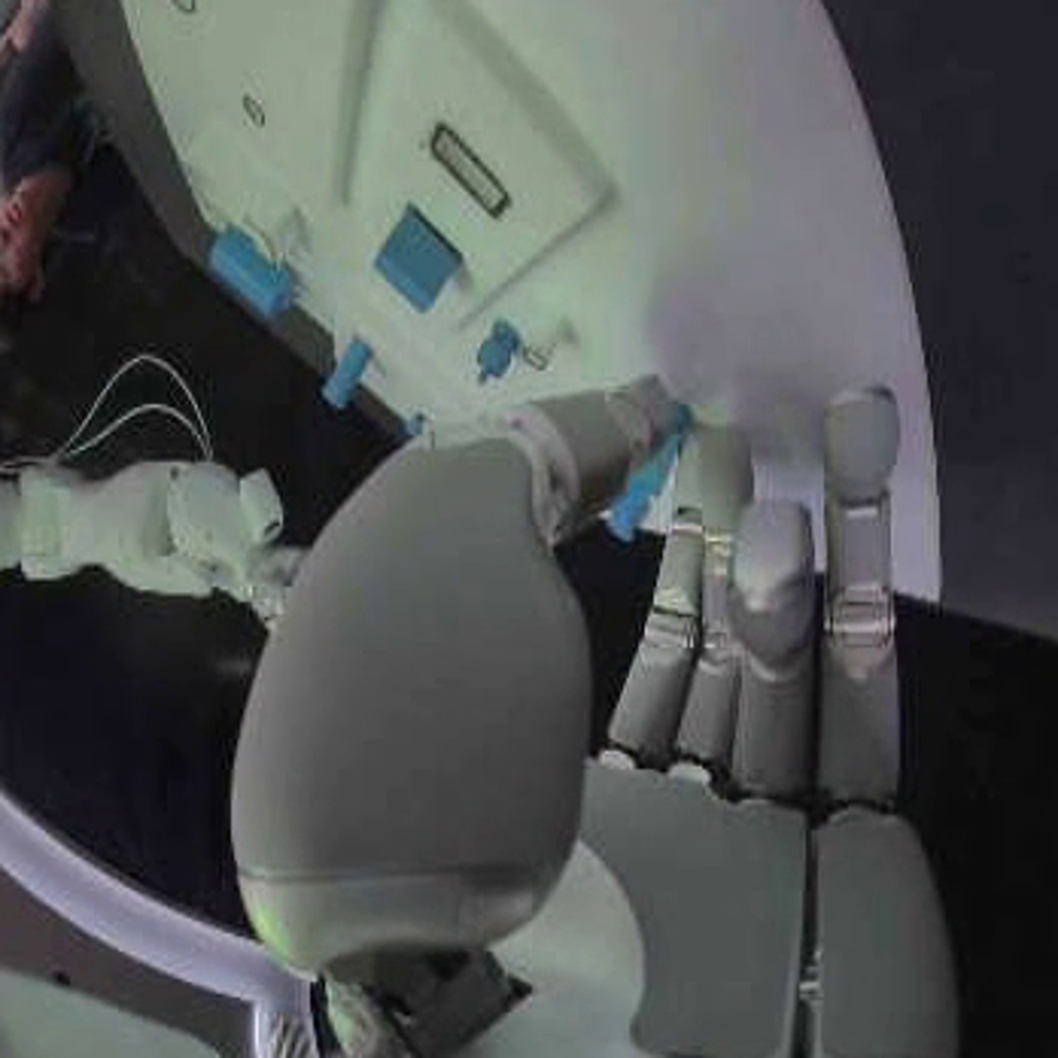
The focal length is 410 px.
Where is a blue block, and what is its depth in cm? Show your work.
Position in the image: (414, 259)
Opposite edges: (393, 282), (438, 237)
Size in the image = sqrt((438 - 393)**2 + (282 - 237)**2) = 64 px
Physical size ~ 1.8 cm
Distance from the camera = focal length * physical size / size in the image = 410 * 1.8 / 64 = 11.5 cm
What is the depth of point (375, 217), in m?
0.126
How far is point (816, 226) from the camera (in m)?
0.066
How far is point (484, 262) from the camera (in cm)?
11.6
